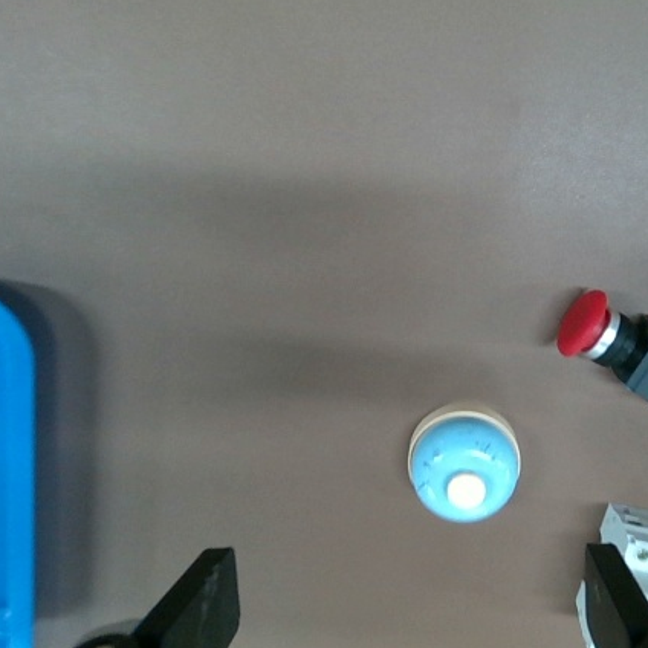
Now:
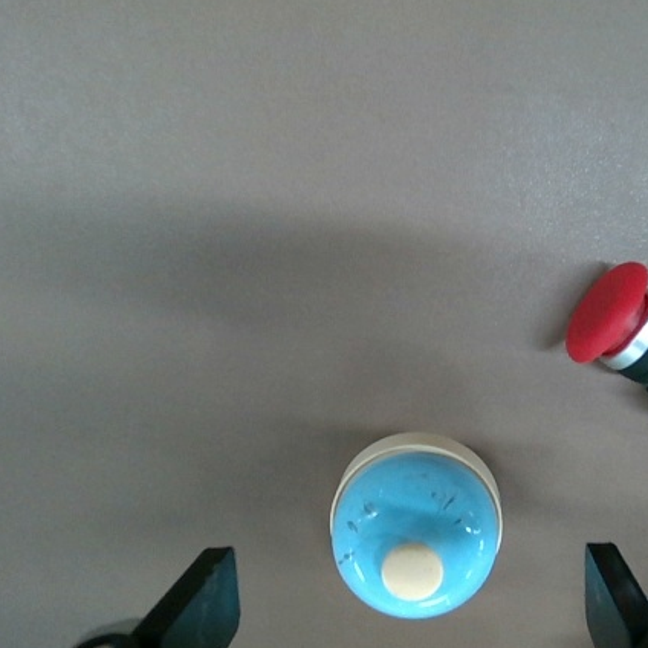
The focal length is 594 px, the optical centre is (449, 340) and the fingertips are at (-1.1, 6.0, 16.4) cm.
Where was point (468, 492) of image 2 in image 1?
[498, 441]
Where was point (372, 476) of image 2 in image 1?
[436, 432]
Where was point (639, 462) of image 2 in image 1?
[608, 416]
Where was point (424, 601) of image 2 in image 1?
[474, 508]
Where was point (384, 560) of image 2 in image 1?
[448, 484]
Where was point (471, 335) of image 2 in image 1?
[494, 338]
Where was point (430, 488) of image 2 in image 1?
[474, 439]
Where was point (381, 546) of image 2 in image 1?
[446, 476]
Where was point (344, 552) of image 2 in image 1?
[422, 481]
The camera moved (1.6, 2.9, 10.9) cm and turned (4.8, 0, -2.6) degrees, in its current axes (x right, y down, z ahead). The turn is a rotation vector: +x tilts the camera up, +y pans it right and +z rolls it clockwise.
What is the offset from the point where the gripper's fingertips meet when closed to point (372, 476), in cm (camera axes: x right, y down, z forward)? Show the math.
Match in image 1: (436, 432)
Lens distortion: small
Without the rotation = (436, 432) rotated by (-4.8, 0, 2.6) degrees = (430, 483)
Disparity in x = 430 - 372 = 58 px
Pixels from centre = 430 - 449 = -19 px
Depth = (focal length · move right - pixels from centre · move ahead) / disparity = (594 · 1.6 - (-19) · 10.9) / 58 = (950.4 - (-207.1)) / 58 = 1157.5 / 58 = 20.0 cm
Right of the camera = (x - centre x) · depth / focal length = (372 - 449) · 20.0 / 594 = -2.6 cm
Down from the camera = (y - centre y) · depth / focal length = (476 - 340) · 20.0 / 594 = 4.6 cm
From the fingertips = (right, down, depth) - fingertips = (-2.6, 4.6, 20.0) - (-1.1, 6.0, 16.4) = (-1.5, -1.4, 3.6) cm
Would the fingertips close on that exact spot? no
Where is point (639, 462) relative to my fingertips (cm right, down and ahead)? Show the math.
Match in image 1: (608, 416)
Lens distortion: small
Without the rotation = (608, 416) rotated by (-4.8, 0, 2.6) degrees = (606, 475)
Disparity in x = 606 - 639 = -33 px
Pixels from centre = 606 - 449 = 157 px
Depth = (focal length · move right - pixels from centre · move ahead) / disparity = (594 · 1.6 - 157 · 10.9) / (-33) = (950.4 - 1711.3) / (-33) = -760.9 / (-33) = 23.1 cm
Right of the camera = (x - centre x) · depth / focal length = (639 - 449) · 23.1 / 594 = 7.4 cm
Down from the camera = (y - centre y) · depth / focal length = (462 - 340) · 23.1 / 594 = 4.7 cm
From the fingertips = (right, down, depth) - fingertips = (7.4, 4.7, 23.1) - (-1.1, 6.0, 16.4) = (8.5, -1.3, 6.7) cm
Would the fingertips close on that exact spot? no
